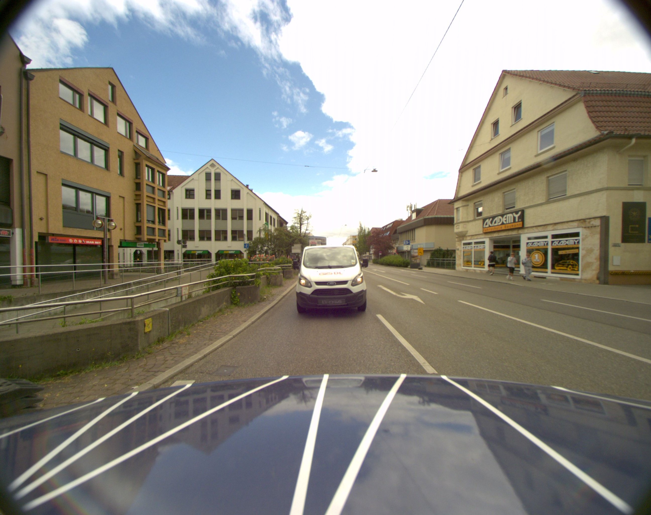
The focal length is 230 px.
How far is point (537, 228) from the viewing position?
14.7m

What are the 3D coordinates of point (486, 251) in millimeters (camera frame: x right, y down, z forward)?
(13465, -686, 19323)

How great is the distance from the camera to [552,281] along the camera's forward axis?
44.6 ft

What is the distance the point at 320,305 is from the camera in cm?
575

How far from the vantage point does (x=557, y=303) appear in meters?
7.95

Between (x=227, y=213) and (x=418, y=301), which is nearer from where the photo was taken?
(x=418, y=301)

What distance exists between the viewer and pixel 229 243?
36367 mm

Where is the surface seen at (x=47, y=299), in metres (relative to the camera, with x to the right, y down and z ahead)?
(-12.21, 1.72, 9.99)

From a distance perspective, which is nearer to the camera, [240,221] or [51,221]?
[51,221]

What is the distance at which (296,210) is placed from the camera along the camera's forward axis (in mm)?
58847

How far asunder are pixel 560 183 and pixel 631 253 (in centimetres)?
484

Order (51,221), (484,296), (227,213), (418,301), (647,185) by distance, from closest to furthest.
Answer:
(418,301)
(484,296)
(647,185)
(51,221)
(227,213)

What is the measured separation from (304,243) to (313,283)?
25.4 metres

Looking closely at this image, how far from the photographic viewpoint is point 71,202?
16.6 m

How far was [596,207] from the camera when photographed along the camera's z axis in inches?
453

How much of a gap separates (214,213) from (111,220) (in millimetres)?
20220

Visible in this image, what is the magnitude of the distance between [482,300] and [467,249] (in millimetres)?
16012

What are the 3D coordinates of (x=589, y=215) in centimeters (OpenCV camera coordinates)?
(1358, -228, 1182)

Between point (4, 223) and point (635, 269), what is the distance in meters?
30.7

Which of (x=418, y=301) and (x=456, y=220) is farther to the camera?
(x=456, y=220)

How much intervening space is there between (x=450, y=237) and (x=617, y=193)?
26.8 m

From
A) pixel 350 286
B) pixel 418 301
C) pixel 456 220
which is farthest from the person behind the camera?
pixel 456 220

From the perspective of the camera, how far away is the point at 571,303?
8.01 meters
